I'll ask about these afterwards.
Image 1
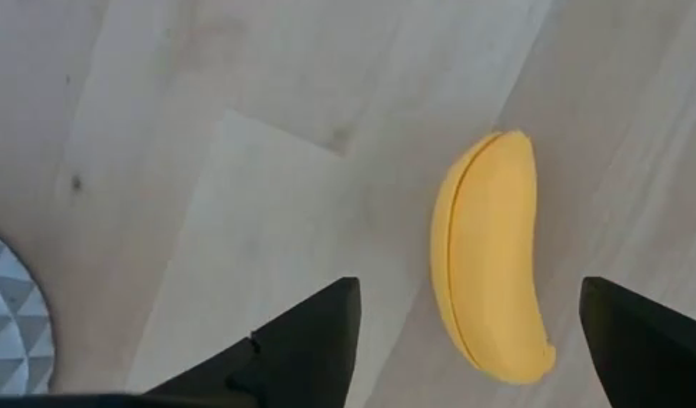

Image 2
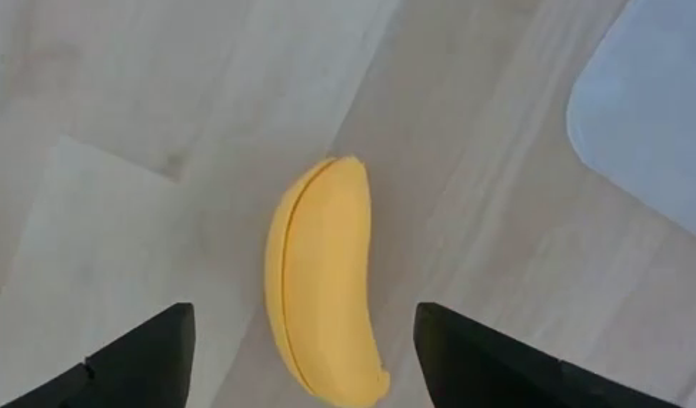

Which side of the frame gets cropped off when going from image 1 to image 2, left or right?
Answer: left
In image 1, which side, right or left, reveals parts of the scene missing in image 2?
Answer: left
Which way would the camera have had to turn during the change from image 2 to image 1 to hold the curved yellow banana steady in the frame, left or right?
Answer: right
